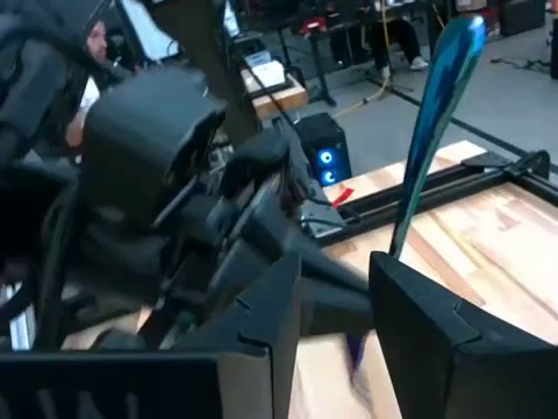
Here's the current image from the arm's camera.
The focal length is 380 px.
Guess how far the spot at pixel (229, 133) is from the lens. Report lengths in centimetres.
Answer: Roughly 45.3 centimetres from the viewpoint.
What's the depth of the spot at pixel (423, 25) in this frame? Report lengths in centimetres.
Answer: Its depth is about 442.1 centimetres.
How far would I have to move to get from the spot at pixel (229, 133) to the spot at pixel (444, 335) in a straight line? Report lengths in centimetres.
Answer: 41.6 centimetres
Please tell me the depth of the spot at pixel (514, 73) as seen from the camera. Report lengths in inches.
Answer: Somewhere near 137.4 inches.
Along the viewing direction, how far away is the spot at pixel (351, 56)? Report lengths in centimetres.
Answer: Roughly 426.7 centimetres from the viewpoint.
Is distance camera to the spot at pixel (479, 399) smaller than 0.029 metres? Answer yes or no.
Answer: no
